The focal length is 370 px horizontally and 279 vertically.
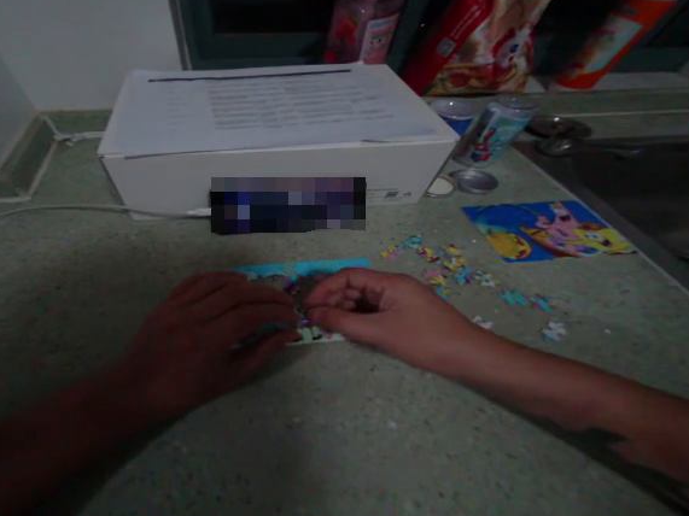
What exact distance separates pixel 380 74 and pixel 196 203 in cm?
31.9

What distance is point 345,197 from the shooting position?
1.310 feet

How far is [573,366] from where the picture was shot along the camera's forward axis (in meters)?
0.287

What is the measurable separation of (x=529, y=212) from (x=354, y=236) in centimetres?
22.5

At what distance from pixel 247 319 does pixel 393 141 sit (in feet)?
0.833

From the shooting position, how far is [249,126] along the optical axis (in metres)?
0.341

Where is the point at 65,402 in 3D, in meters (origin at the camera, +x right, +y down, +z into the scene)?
(-0.208, 0.145, 0.271)

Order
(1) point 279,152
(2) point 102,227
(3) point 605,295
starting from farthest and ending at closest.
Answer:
(3) point 605,295 > (2) point 102,227 > (1) point 279,152

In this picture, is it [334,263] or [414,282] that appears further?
[334,263]

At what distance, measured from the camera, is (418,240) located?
43.8cm

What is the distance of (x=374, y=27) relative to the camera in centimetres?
45.0

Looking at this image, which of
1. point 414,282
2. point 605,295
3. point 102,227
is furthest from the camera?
point 605,295

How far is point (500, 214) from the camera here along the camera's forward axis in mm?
487

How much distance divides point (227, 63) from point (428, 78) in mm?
324

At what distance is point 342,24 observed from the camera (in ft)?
1.458

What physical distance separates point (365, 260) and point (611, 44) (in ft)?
1.940

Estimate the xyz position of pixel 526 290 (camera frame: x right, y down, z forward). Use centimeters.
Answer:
(17.0, 3.7, 42.2)

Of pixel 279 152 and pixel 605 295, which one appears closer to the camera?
pixel 279 152

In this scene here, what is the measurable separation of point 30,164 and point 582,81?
86.0cm

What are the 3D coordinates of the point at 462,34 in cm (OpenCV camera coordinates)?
(16.3, -39.7, 49.0)

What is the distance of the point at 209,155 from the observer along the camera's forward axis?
0.317 metres

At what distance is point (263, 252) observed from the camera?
15.44 inches

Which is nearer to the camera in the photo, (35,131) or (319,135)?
(319,135)
